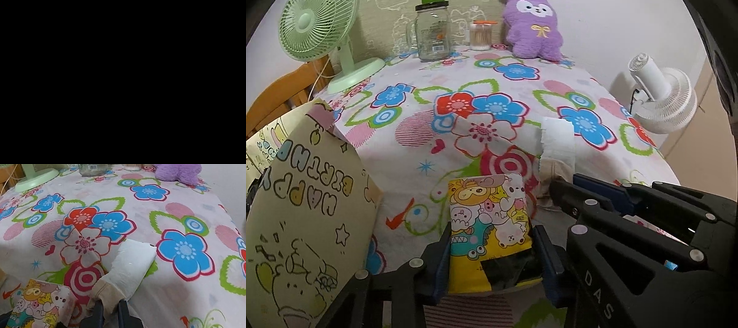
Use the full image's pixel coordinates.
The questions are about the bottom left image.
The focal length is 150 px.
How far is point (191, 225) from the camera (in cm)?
20.3
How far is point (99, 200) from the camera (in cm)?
26.5
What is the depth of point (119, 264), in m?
0.14
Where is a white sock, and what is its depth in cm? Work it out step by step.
Pixel: (131, 264)
Endpoints: (109, 269), (137, 287)
Size in pixels = √((137 − 109)² + (287 − 269)²) = 33 px
Actual size ≈ 3.1 cm
Distance from the camera = focal length × actual size ÷ size in pixels = 150 × 3.1 ÷ 33 = 14.1 cm
